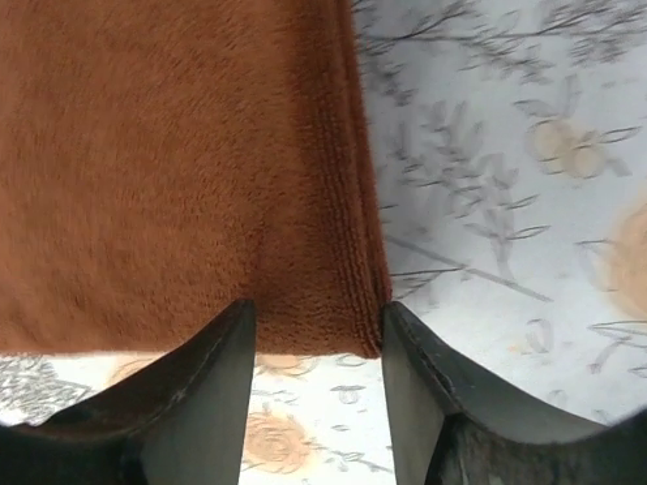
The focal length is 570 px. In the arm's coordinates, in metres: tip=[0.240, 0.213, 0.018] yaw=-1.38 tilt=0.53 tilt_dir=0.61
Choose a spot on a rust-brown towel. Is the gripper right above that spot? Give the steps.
Rust-brown towel: pixel (97, 68)
Where the gripper would land: (323, 294)
Offset right in the image ≈ -0.063 m
Offset up in the image ≈ 0.059 m
Image right, in the arm's axes = (cos(yaw), sin(yaw)) = (cos(-1.38), sin(-1.38)) = (0.190, -0.982)
Image up, in the arm's axes = (-sin(yaw), cos(yaw)) = (0.982, 0.190)
Move = offset right × image right + offset up × image up = -0.063 × (0.190, -0.982) + 0.059 × (0.982, 0.190) = (0.046, 0.073) m
New position = tip + move = (0.240, 0.213) + (0.046, 0.073) = (0.286, 0.286) m
Distance to move = √(0.046² + 0.073²) = 0.086 m
Lined up (within 0.02 m)? 0.086 ≥ 0.02, so no
